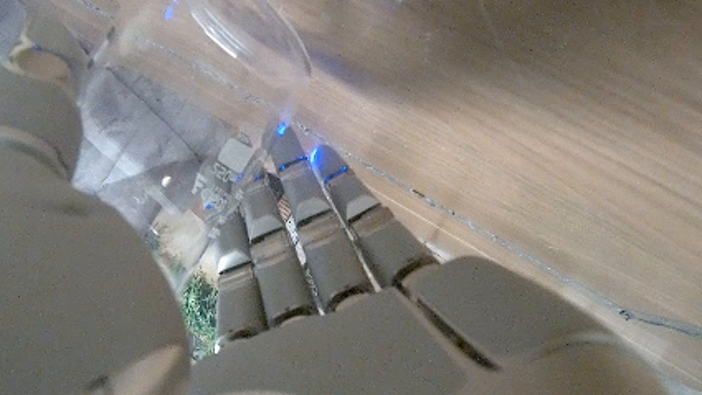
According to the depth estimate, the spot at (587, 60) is 11.0 centimetres from the camera.
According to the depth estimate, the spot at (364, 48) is 16.1 centimetres from the camera.
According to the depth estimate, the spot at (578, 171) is 16.4 centimetres from the camera.
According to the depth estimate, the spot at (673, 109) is 11.2 centimetres from the camera.
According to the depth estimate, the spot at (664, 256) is 19.6 centimetres from the camera.
